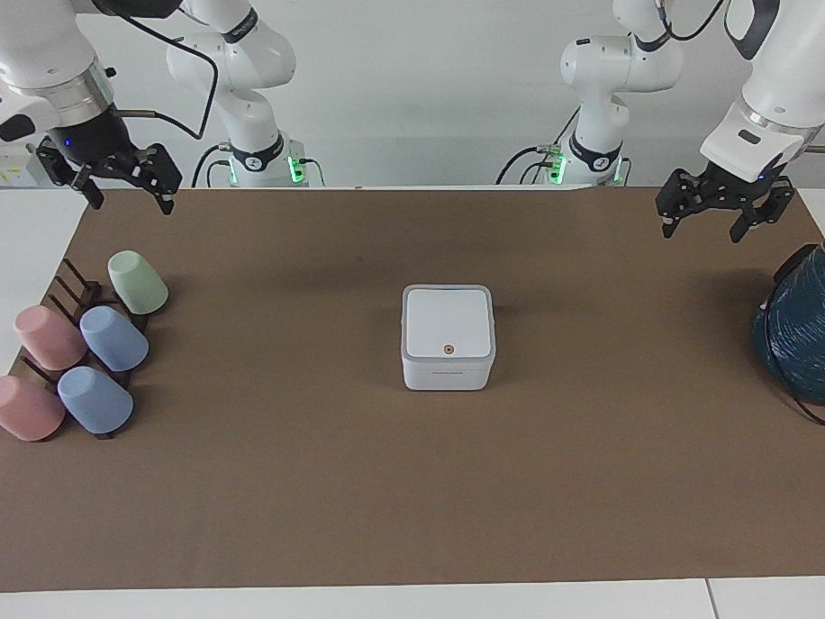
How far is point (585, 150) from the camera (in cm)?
130.6
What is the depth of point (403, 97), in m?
1.781
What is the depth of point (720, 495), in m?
0.860
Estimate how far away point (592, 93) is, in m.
1.172
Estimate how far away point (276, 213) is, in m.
1.189
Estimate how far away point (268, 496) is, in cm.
84.3
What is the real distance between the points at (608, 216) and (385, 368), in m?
0.593
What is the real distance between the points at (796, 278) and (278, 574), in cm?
93.3
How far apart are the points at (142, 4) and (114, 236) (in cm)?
72.5
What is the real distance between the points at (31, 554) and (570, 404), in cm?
84.4
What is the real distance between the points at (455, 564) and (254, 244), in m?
0.720
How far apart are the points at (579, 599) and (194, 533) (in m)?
0.561
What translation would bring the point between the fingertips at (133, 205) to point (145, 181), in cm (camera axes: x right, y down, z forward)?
4.4, -2.0, -5.6
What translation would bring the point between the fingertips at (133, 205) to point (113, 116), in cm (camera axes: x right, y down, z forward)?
4.5, -7.7, -12.2
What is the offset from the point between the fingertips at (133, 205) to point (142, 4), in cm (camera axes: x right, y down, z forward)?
10.8, -16.7, -18.2
